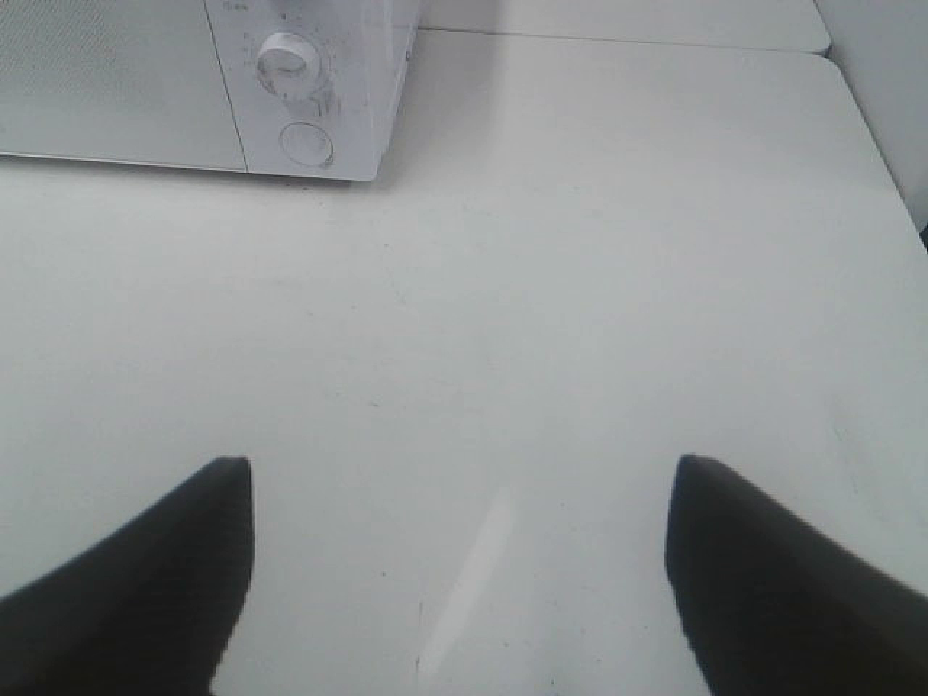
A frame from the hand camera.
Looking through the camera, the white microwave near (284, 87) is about 445 millimeters away.
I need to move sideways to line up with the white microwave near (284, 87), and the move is 102 millimeters to the left.
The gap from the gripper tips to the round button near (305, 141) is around 421 millimeters.
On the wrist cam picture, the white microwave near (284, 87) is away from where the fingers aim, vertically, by 46 millimeters up.
